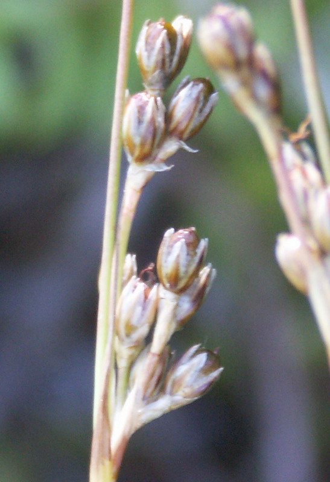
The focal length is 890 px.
Give your best guess for how wide the rush flower cluster seen at (162, 320) is. (in centimeters)
Answer:
Maybe 0.6 cm.
Please, the length of the rush flower cluster seen at (162, 320)? (in centimeters)
Answer:
around 1.3 cm
depth from camera for the seed capsule seen at (163, 51)
(in centimeters)
Answer:
Looks like 4.8 cm.
